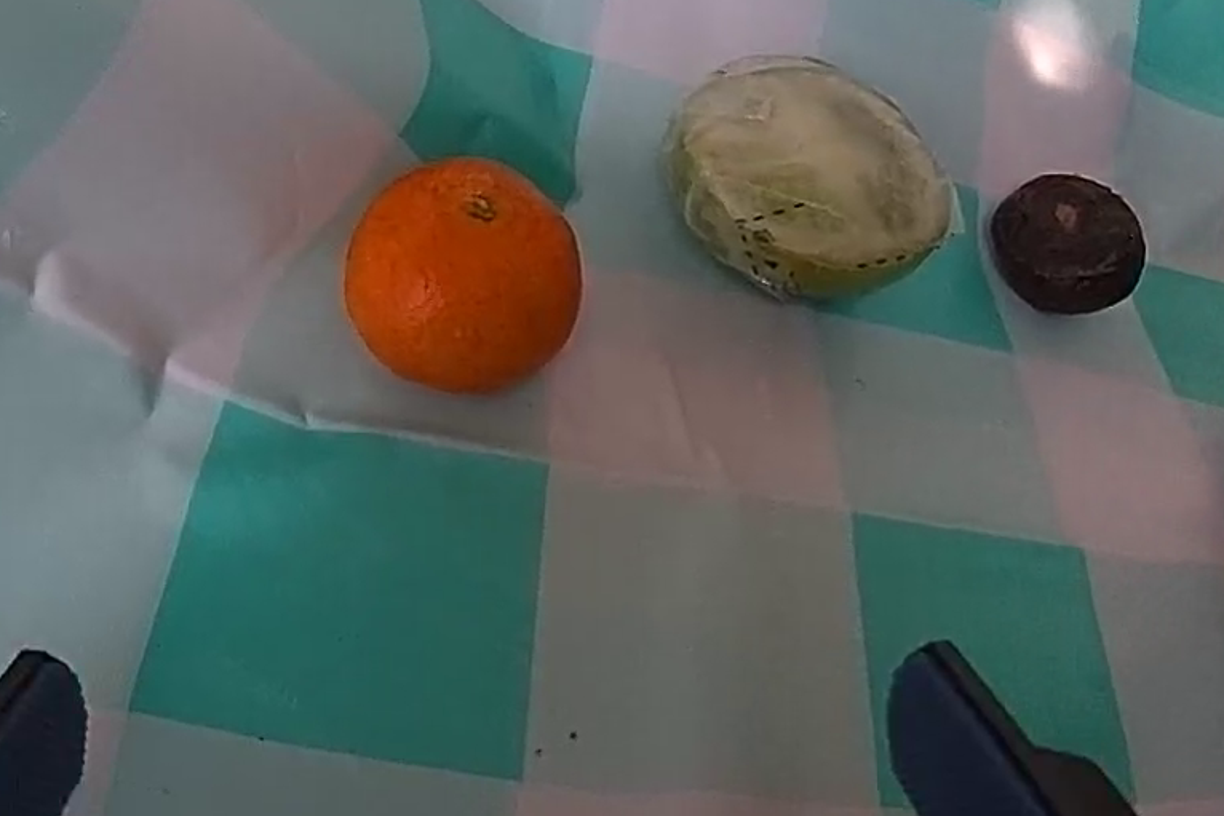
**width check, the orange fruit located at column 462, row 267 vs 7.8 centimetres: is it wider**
No

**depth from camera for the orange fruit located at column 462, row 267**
15.8 centimetres

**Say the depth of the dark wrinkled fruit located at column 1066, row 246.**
21.5 centimetres

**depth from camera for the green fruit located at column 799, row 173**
19.0 centimetres

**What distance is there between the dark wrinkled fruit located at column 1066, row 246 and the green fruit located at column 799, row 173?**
8.6 centimetres

